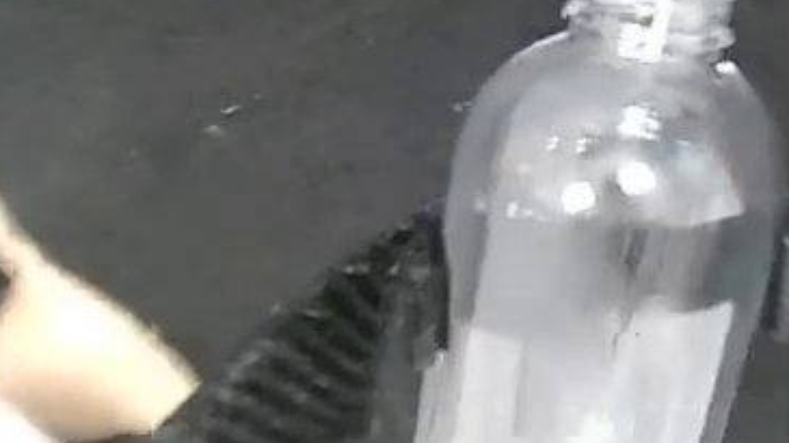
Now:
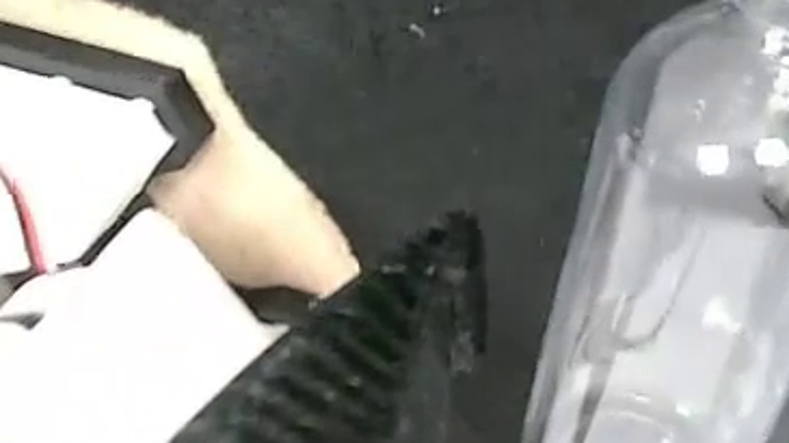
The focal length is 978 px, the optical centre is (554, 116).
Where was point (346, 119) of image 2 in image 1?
[158, 238]
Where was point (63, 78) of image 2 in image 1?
out of view
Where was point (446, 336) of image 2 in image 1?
on the gripper
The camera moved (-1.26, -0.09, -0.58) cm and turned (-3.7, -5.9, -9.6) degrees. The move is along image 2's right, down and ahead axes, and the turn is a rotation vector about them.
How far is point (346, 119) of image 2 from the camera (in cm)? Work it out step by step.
In image 1: (158, 238)
Lens distortion: small
With the camera's turn undone = (158, 238) rotated by (3.7, 5.9, 9.6) degrees = (263, 115)
Disparity in x = 263 - 346 = -83 px
Pixels from centre = 263 - 554 = -291 px
Depth = (focal length × move right - pixels from centre × move ahead) / disparity = (978 × (-1.26) - (-291) × (-0.58)) / (-83) = (-1232.28 - 168.78) / (-83) = -1401.06 / (-83) = 16.9 cm
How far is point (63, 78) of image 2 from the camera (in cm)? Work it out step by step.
In image 1: out of view, so can't triangulate
Depth by eye ≈ 17.2 cm
